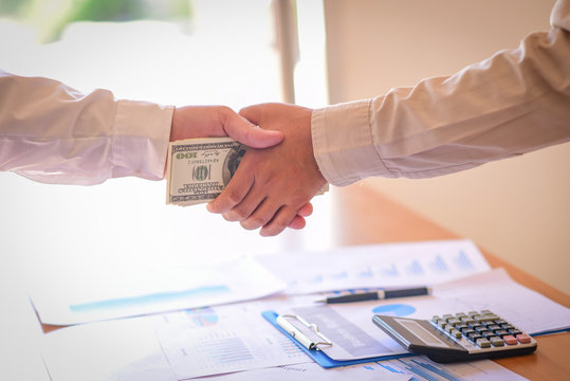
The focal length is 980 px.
Estimate how far the white paper document located at (x=441, y=301) lies from the clipboard located at (x=316, y=345) in the physical scene. In mm, please. Number only.
179
I'm wondering how far the black ballpoint pen located at (x=378, y=295) is from the graph printout located at (x=378, y=266). In mm, please. Number only.
115
What's the camera depth reading for the graph printout located at (x=378, y=266)? In mm, please. Number only.
1146
Check: the hundred dollar bill located at (x=202, y=169) nearer than 2100 millimeters to camera? Yes or no?
yes
what's the real distance the calculator located at (x=457, y=336) to the hundred dollar bill located at (x=202, y=169)
In mm, please. Number only.
327
Work out how far the black ballpoint pen located at (x=378, y=295) is from the camera's viewpoint. In mm, please. Number only.
1034
I want to know how far the calculator located at (x=457, y=336) is from the camera. In mm, please. Number only.
895
how far is it pixel (x=33, y=129) to pixel (x=168, y=115)
In mm, please. Number only.
141
